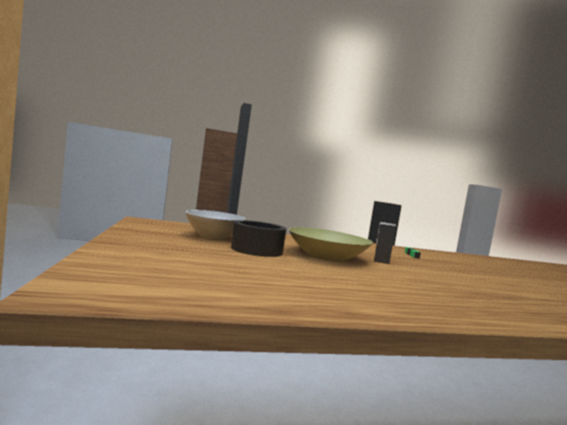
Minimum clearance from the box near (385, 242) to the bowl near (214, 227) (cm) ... 26
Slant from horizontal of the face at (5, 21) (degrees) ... 90
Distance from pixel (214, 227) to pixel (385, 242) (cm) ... 33
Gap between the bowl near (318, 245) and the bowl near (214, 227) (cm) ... 9
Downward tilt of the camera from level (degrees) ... 5
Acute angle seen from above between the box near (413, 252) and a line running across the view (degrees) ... 88
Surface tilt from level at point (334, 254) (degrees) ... 39
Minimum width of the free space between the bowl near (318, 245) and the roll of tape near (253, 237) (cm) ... 1
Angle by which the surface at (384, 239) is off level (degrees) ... 90
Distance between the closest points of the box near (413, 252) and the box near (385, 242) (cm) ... 13
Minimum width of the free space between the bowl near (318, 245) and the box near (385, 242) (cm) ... 2
